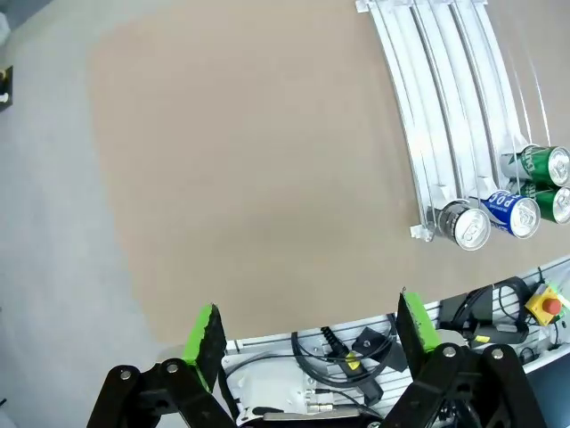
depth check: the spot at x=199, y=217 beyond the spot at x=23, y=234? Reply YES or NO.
NO.
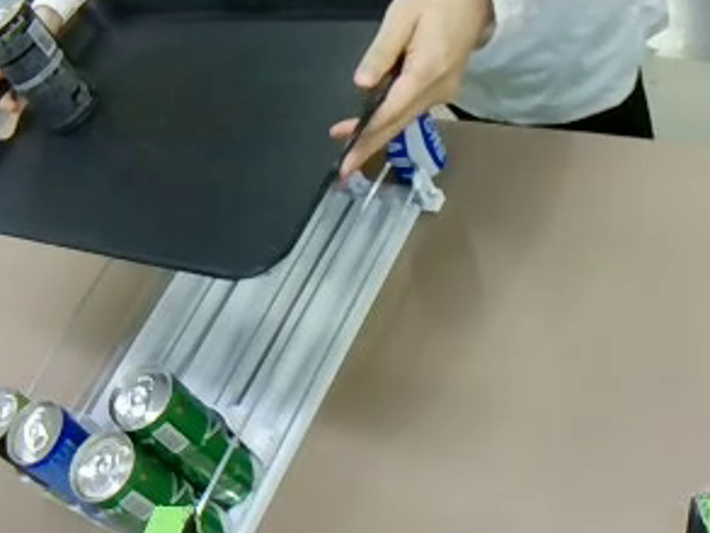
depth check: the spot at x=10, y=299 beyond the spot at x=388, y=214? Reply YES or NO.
YES.
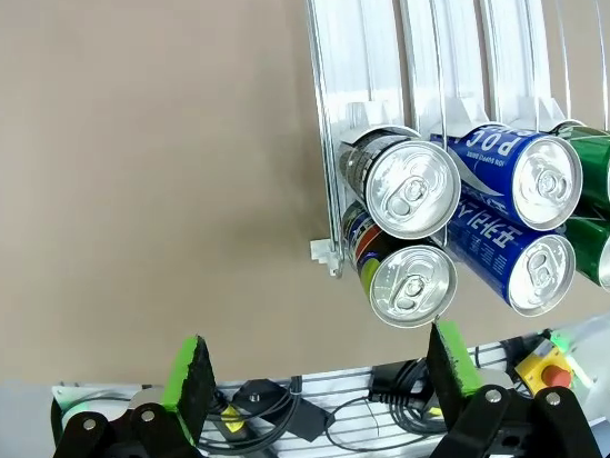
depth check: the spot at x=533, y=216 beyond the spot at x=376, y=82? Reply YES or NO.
NO.
